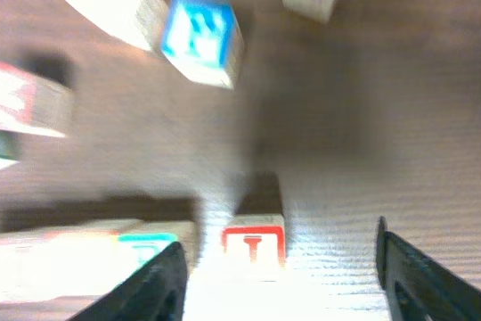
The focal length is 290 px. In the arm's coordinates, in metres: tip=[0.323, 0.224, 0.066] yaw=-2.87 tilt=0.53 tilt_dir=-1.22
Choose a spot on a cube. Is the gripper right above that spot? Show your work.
Cube: at (32, 99)
Spot straight below the gripper: (280, 241)
Gap right in the image ≈ -0.126 m
Gap up in the image ≈ 0.069 m
Image right, in the arm's axes = (cos(yaw), sin(yaw)) = (cos(-2.87), sin(-2.87)) = (-0.963, -0.268)
Image up, in the arm's axes = (-sin(yaw), cos(yaw)) = (0.268, -0.963)
Move = gap right * image right + gap up * image up = -0.126 * (-0.963, -0.268) + 0.069 * (0.268, -0.963) = (0.140, -0.033) m
Goal = tip + move = (0.323, 0.224) + (0.140, -0.033) = (0.463, 0.191) m
Length of the move = sqrt(0.140^2 + (-0.033)^2) = 0.144 m
Lined up (within 0.02 m)? 0.144 >= 0.02, so no
